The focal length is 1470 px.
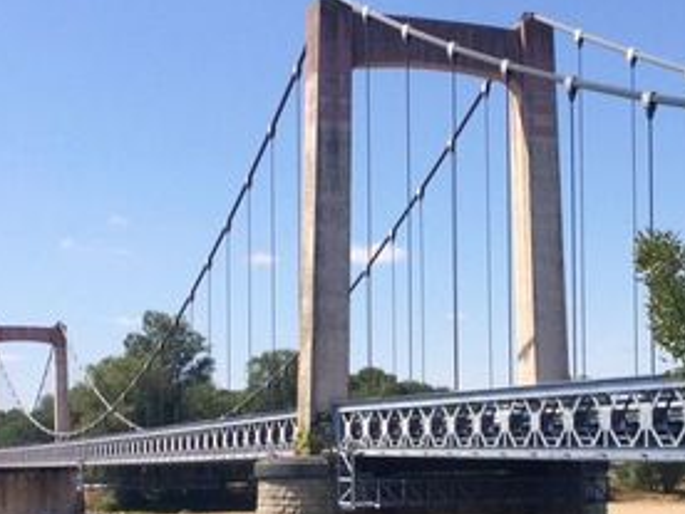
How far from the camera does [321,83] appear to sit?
3419cm

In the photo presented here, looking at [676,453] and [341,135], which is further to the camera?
[341,135]

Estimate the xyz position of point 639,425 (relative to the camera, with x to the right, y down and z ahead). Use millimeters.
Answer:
(4360, 2479, 21274)

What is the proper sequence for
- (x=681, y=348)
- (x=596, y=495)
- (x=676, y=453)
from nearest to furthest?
(x=681, y=348) → (x=676, y=453) → (x=596, y=495)

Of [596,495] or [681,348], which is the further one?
[596,495]

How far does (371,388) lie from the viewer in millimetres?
76798

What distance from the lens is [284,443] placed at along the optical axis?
119 feet

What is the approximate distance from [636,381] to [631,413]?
160 centimetres

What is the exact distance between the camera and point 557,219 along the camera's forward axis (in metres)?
33.6

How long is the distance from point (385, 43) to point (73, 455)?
4143 cm

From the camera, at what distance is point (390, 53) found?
118 ft

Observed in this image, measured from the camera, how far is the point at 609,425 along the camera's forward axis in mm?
21830

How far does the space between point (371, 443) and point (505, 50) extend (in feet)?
37.9

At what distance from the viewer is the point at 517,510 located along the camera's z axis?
31059 mm

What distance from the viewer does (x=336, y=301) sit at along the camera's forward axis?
3278 centimetres

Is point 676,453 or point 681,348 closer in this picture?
point 681,348

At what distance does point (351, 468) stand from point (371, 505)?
0.87 metres

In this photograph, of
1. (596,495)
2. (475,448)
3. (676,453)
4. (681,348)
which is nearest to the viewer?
(681,348)

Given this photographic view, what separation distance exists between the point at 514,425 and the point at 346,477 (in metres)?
4.96

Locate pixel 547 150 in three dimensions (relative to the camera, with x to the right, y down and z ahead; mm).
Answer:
(4759, -2484, 34028)

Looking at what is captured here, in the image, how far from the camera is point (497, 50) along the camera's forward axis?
36236mm

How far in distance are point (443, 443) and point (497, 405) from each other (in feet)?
5.99

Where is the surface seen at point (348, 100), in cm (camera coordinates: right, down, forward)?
(16, -362, 3434)
